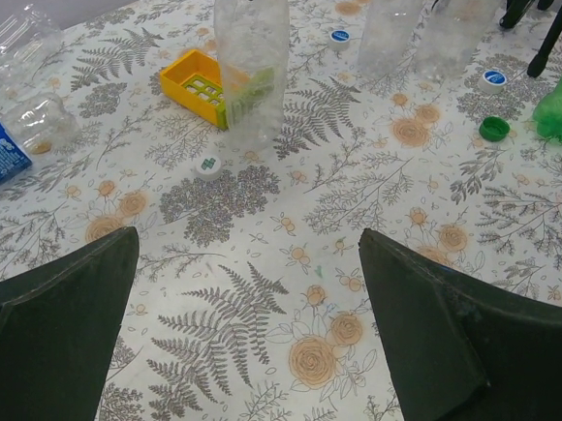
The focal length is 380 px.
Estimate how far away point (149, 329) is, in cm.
33.6
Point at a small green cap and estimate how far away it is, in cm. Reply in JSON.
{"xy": [494, 130], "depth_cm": 45.0}
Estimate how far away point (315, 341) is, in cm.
32.8
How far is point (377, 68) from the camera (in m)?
0.505
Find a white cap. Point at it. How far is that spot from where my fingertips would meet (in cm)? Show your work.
Where the fingertips would meet: pixel (249, 238), depth ≈ 14.9 cm
White cap: pixel (491, 82), depth ≈ 48.7 cm
Ahead = object depth - fingertip depth = 48.7 - 14.9 = 33.8 cm
Right of the fingertips ≈ 31.1 cm
Down from the fingertips ≈ -16.0 cm
Straight-line distance = √(ahead² + right² + down²) = √(33.8² + 31.1² + (-16.0)²) = 48.6 cm
